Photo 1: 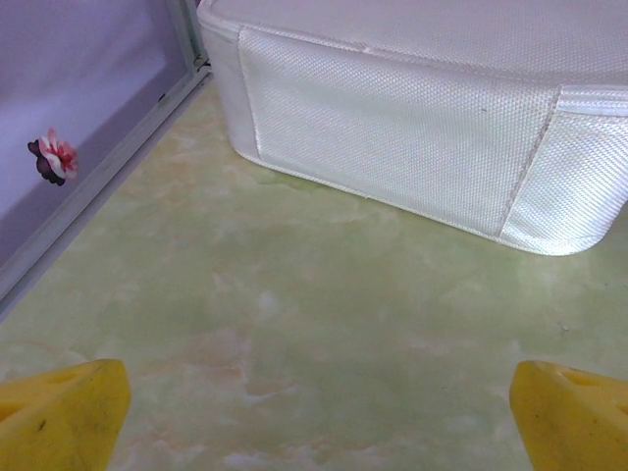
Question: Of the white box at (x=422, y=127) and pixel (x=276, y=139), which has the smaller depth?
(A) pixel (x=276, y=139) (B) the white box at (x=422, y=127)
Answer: B

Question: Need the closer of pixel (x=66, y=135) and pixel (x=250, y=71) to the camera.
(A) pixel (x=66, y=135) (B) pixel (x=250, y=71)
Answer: B

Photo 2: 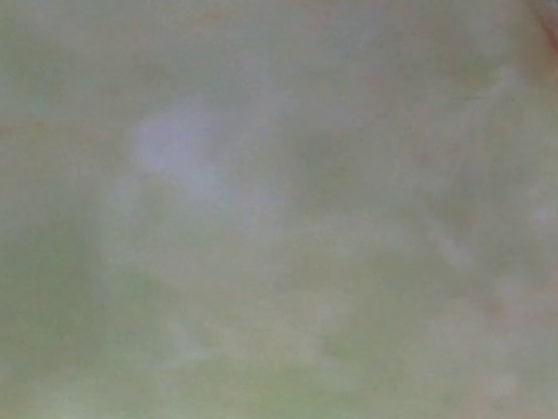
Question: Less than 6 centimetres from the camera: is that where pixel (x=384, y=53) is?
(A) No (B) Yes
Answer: A

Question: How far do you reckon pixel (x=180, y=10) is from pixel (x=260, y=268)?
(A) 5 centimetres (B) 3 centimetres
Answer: A

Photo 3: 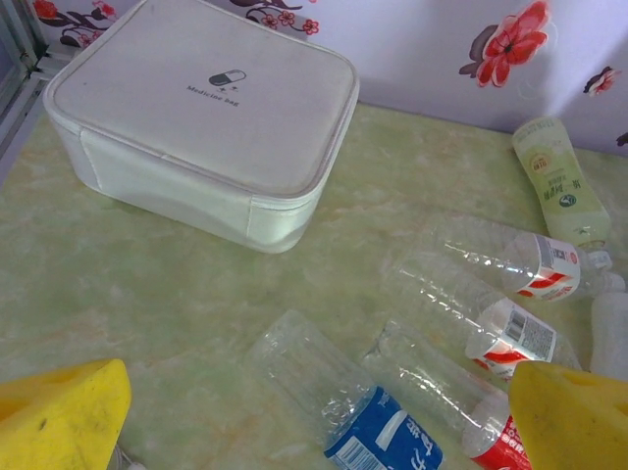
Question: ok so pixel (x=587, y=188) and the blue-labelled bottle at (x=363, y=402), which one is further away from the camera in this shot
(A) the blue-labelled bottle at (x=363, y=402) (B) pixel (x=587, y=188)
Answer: B

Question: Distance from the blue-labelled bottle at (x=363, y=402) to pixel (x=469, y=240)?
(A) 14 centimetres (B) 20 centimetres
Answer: B

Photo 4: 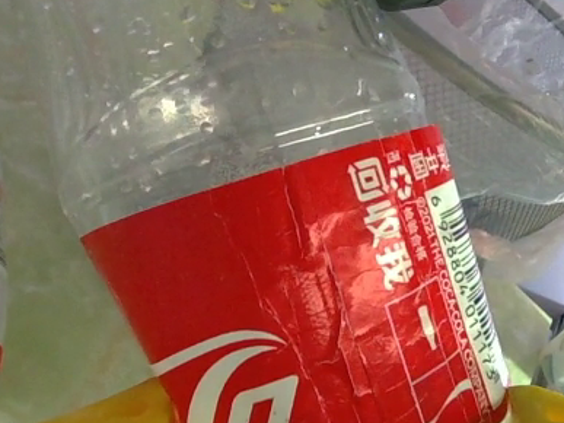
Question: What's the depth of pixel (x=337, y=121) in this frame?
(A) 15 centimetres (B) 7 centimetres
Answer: B

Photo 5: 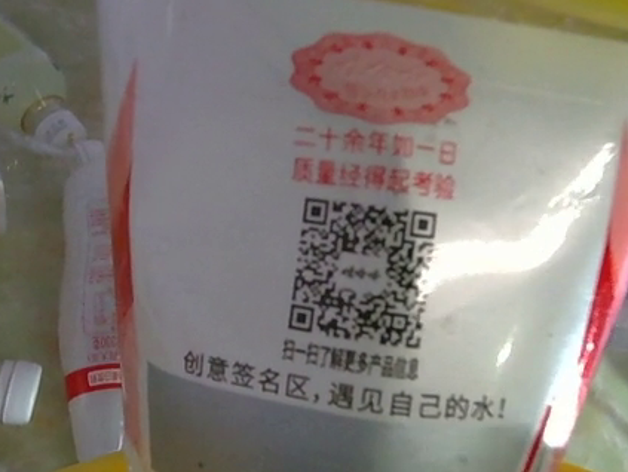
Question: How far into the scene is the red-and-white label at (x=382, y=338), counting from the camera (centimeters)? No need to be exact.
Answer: 5 centimetres

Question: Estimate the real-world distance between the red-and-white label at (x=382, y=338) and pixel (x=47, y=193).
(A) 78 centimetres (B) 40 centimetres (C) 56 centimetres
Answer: B

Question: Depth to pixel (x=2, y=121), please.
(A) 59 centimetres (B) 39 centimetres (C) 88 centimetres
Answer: B

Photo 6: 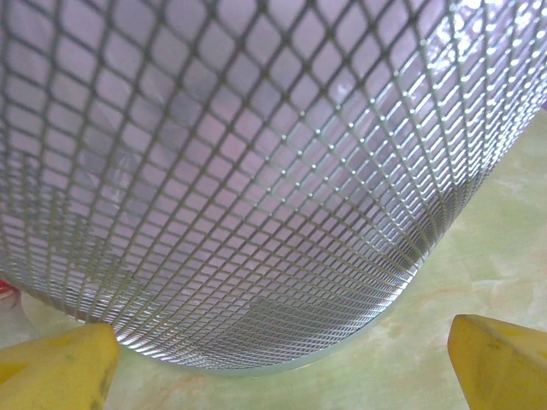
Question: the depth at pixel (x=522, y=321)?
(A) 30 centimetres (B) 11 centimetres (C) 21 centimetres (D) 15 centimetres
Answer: D

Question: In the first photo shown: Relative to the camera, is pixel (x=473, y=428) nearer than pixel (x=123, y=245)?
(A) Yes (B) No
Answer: A

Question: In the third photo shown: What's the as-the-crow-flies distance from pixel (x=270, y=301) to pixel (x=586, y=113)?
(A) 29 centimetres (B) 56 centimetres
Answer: B

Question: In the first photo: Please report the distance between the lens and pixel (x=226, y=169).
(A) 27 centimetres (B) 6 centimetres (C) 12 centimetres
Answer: A

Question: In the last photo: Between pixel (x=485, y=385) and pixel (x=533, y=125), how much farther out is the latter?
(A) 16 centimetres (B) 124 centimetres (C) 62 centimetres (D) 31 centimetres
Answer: A

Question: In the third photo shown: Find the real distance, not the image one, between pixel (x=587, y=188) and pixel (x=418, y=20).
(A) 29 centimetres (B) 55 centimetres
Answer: A

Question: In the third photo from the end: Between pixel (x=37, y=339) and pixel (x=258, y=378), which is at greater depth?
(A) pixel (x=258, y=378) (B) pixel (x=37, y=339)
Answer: B

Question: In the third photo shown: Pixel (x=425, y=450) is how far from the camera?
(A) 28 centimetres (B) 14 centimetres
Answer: A

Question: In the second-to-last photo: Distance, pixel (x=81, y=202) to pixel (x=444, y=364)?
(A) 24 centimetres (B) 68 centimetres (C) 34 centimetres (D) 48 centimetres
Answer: C

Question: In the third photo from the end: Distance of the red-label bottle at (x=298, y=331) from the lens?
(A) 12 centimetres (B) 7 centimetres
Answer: B

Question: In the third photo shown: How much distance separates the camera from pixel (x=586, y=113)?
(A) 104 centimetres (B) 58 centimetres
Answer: B

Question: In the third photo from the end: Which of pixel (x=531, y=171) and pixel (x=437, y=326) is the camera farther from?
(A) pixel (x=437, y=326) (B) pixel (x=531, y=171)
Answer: B

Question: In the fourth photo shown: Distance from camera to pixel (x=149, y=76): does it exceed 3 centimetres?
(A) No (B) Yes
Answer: B

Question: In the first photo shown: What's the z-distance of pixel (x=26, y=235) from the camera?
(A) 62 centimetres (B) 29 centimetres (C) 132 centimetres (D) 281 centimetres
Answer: B

